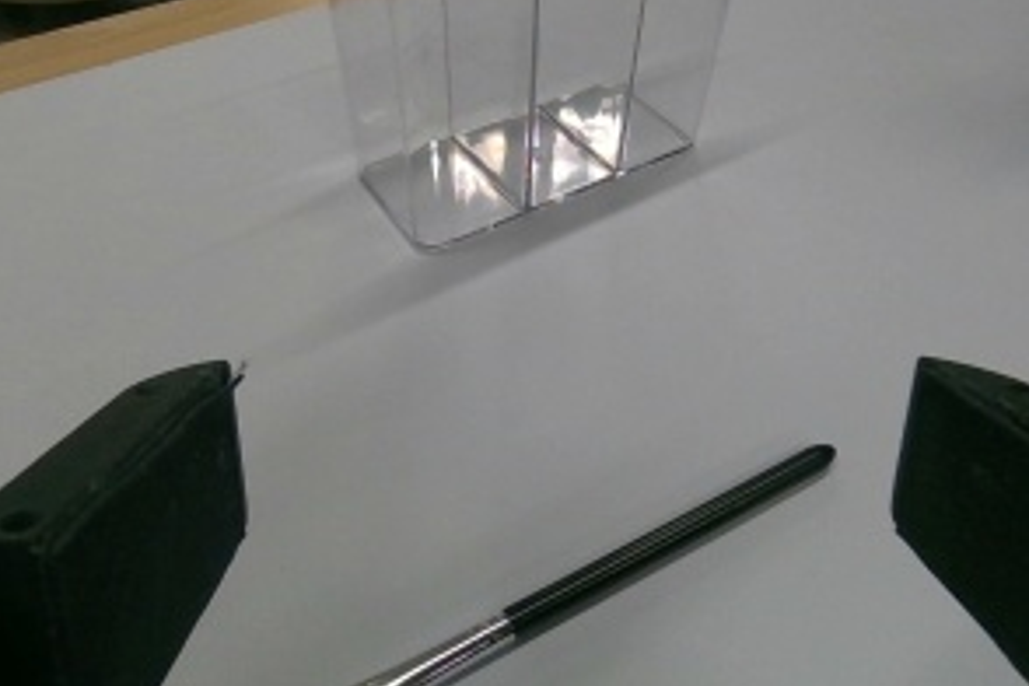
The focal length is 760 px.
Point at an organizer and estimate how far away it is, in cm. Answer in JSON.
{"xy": [530, 40], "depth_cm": 22.4}
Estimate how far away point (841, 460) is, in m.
0.21
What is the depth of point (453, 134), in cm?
23.4
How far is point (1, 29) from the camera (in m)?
1.60
